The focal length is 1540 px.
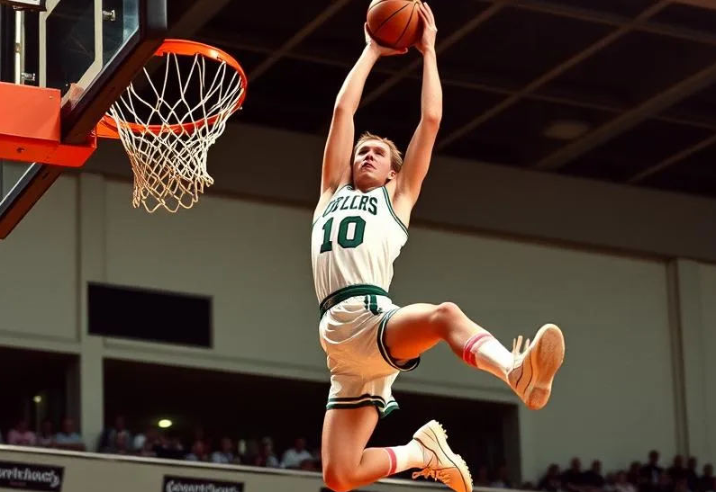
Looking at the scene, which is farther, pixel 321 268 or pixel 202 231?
pixel 202 231

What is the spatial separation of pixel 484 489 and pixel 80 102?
13.3 metres

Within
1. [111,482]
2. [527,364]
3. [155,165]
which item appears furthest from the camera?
[111,482]

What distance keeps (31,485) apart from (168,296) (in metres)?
4.41

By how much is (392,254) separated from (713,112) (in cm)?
1593

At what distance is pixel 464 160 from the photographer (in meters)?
25.2

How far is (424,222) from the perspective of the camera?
80.8ft

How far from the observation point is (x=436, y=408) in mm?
24843

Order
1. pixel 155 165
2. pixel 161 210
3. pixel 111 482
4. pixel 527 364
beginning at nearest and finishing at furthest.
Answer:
pixel 527 364 < pixel 155 165 < pixel 111 482 < pixel 161 210

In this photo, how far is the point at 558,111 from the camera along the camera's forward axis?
77.5ft

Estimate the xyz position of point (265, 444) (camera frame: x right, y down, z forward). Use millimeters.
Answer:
(-1293, 2775, 21528)

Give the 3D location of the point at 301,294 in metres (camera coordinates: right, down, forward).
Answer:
(-0.87, 0.74, 23.61)

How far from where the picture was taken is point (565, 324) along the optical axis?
25.2 m

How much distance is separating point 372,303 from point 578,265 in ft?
57.5

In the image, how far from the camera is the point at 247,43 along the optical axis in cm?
2124

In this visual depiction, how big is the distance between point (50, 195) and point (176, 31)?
3.44 m

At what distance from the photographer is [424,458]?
9.04m

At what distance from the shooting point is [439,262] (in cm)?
2459

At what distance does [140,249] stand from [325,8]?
4.74 m

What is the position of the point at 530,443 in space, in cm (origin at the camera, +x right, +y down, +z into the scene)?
(272, 311, 2422)

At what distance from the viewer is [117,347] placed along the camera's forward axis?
862 inches

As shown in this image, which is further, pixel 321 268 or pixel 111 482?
pixel 111 482

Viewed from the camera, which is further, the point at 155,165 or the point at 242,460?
the point at 242,460
